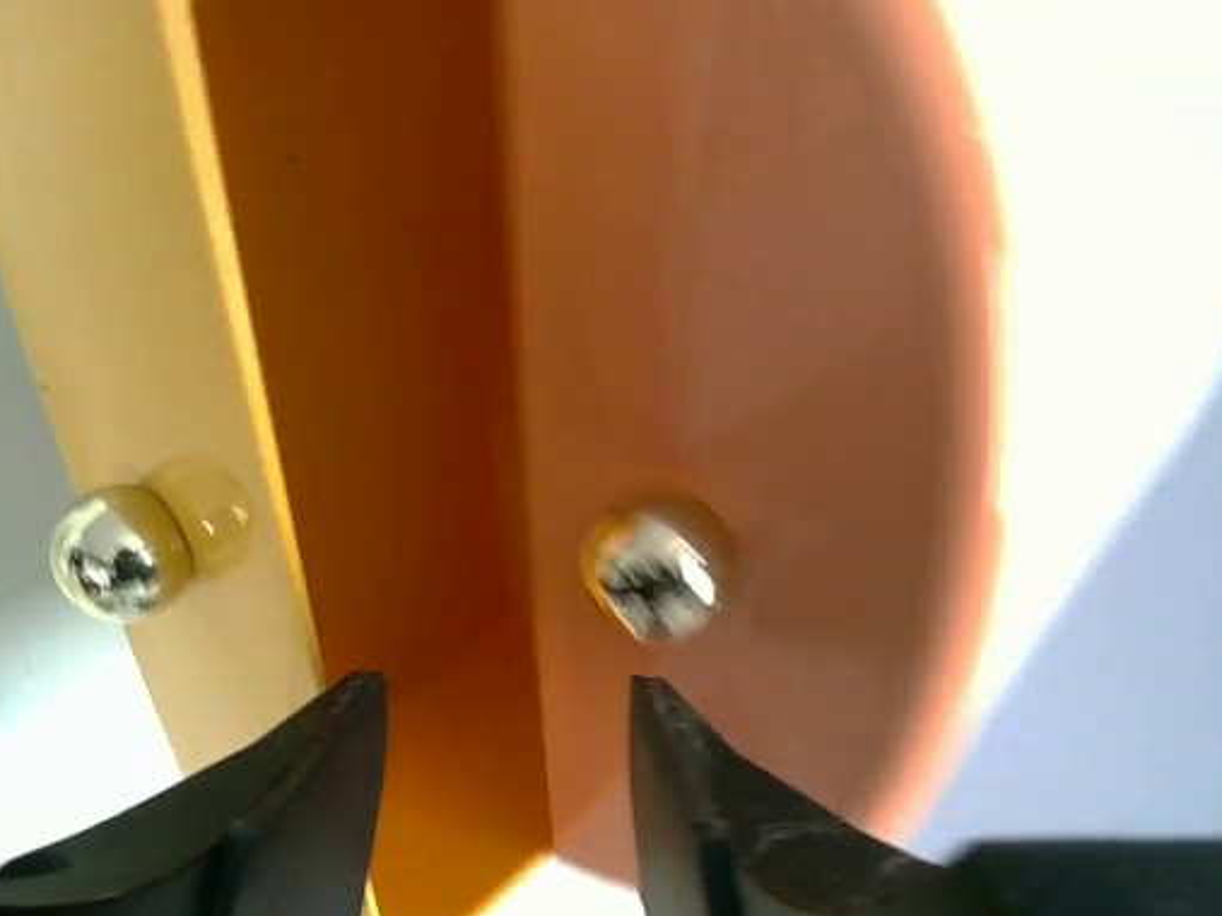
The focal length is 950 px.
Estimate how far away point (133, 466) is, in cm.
16.8
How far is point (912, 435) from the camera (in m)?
0.124
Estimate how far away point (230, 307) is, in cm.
13.2
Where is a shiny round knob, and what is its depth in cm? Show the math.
Location: (119, 543)
Endpoints: (87, 498), (151, 614)
Apparent size = √((151 - 87)² + (614 - 498)²) = 132 px
Actual size ≈ 2.2 cm
Depth = focal length · actual size / apparent size = 950 · 2.2 / 132 = 15.8 cm
